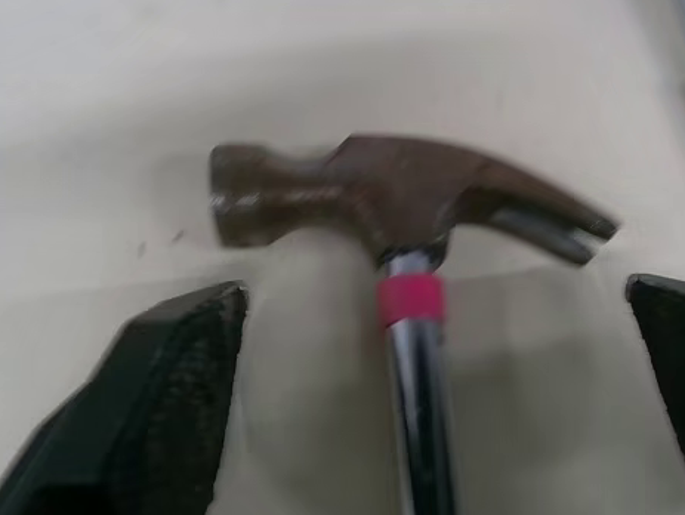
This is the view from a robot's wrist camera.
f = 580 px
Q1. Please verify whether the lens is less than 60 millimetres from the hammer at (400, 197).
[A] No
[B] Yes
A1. [A]

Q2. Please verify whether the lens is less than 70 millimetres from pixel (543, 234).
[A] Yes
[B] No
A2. [B]

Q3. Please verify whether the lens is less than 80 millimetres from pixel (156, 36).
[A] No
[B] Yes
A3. [A]

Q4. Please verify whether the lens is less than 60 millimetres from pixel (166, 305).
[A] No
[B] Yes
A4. [A]

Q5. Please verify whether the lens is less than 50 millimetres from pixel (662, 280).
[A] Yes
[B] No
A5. [B]

